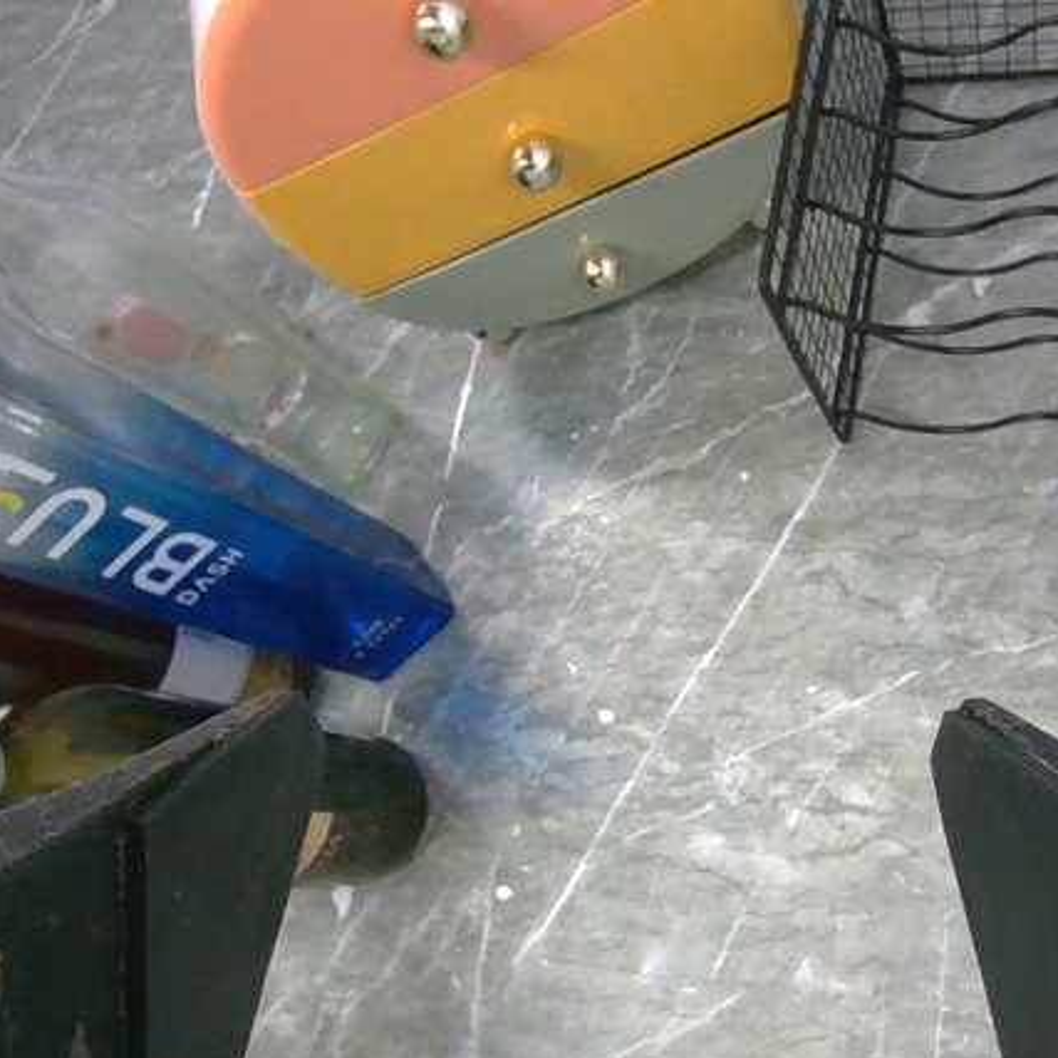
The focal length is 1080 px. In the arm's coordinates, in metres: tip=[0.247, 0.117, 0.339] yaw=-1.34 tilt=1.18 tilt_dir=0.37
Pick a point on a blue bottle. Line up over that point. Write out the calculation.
Blue bottle: at (1, 457)
Where the gripper would land: (896, 845)
Offset right in the picture ~ -0.225 m
Offset up in the picture ~ 0.100 m
Picture right, in the arm's axes = (cos(yaw), sin(yaw)) = (cos(-1.34), sin(-1.34)) = (0.229, -0.973)
Picture up, in the arm's axes = (-sin(yaw), cos(yaw)) = (0.973, 0.229)
Move = offset right * picture right + offset up * picture up = -0.225 * (0.229, -0.973) + 0.100 * (0.973, 0.229) = (0.046, 0.242) m
New position = tip + move = (0.247, 0.117) + (0.046, 0.242) = (0.293, 0.359) m
Distance to move = sqrt(0.046**2 + 0.242**2) = 0.246 m
Lined up before moving (within 0.02 m)? 0.246 >= 0.02, so no
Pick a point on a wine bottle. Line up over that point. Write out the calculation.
Wine bottle: at (110, 283)
Where the gripper would land: (896, 845)
Offset right in the picture ~ -0.277 m
Offset up in the picture ~ 0.212 m
Picture right, in the arm's axes = (cos(yaw), sin(yaw)) = (cos(-1.34), sin(-1.34)) = (0.229, -0.973)
Picture up, in the arm's axes = (-sin(yaw), cos(yaw)) = (0.973, 0.229)
Move = offset right * picture right + offset up * picture up = -0.277 * (0.229, -0.973) + 0.212 * (0.973, 0.229) = (0.143, 0.318) m
New position = tip + move = (0.247, 0.117) + (0.143, 0.318) = (0.390, 0.435) m
Distance to move = sqrt(0.143**2 + 0.318**2) = 0.349 m
Lined up before moving (within 0.02 m)? 0.349 >= 0.02, so no
